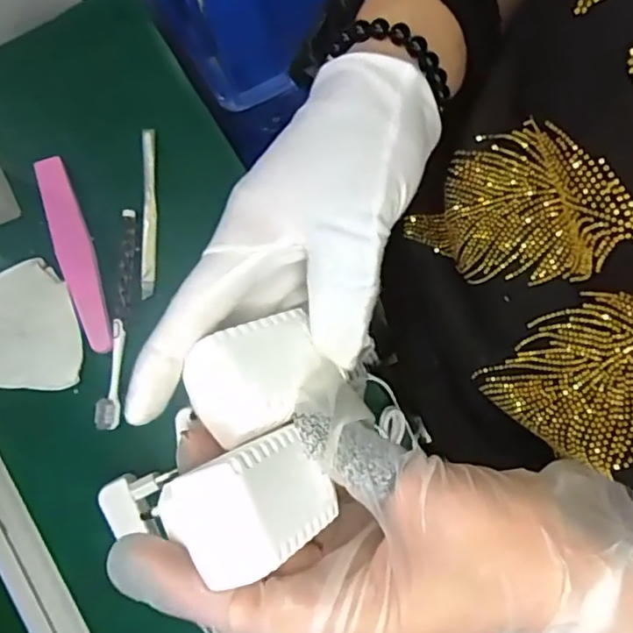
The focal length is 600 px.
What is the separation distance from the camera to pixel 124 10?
1.858 ft

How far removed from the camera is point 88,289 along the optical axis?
0.501m

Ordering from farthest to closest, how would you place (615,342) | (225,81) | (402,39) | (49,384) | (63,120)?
(225,81)
(63,120)
(49,384)
(402,39)
(615,342)

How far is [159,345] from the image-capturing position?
21.6cm

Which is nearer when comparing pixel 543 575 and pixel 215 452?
pixel 543 575

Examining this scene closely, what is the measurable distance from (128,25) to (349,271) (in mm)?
477

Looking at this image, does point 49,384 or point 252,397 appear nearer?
point 252,397

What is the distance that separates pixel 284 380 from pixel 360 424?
32 millimetres

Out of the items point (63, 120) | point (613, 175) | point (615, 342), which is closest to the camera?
point (613, 175)

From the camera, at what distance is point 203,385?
0.703 ft

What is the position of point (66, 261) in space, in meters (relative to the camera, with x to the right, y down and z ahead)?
(-0.211, -0.046, 0.503)

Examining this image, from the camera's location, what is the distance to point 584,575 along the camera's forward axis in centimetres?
19.3

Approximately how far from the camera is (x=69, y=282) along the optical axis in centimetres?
50.0

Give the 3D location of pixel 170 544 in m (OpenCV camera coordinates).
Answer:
(-0.049, 0.077, 0.202)

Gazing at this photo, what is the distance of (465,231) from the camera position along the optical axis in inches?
10.83

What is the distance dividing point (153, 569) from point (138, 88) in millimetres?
493

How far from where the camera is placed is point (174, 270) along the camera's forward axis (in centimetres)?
52.2

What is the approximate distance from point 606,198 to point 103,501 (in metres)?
0.404

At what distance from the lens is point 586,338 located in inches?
8.74

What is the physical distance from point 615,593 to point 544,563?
2.8 centimetres

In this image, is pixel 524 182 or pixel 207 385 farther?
pixel 524 182

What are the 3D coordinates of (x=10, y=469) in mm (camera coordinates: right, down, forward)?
(-244, 122, 476)

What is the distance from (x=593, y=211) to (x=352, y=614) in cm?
14.9
